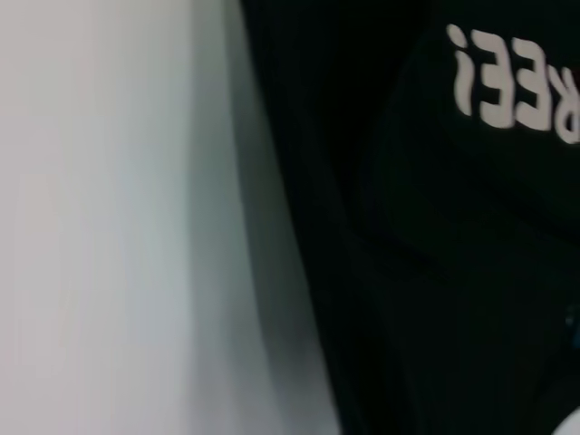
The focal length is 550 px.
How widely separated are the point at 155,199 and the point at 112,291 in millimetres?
33

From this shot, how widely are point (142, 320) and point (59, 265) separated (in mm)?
32

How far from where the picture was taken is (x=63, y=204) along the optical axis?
17.0 centimetres

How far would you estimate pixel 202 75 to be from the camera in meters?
0.202

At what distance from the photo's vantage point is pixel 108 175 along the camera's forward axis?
0.586 ft

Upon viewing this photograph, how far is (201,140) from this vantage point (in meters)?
0.200

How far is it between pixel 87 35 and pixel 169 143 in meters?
0.042

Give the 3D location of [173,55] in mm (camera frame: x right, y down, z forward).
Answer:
(-39, -58, 195)

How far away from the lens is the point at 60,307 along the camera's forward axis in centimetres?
16.7

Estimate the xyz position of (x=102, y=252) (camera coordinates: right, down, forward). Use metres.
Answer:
(-0.057, 0.010, 0.175)

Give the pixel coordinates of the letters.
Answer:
[512,86]

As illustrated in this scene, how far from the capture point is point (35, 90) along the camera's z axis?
0.167 meters

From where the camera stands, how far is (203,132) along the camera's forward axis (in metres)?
0.201

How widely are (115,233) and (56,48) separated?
6.0cm

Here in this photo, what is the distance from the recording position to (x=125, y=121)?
0.183 meters
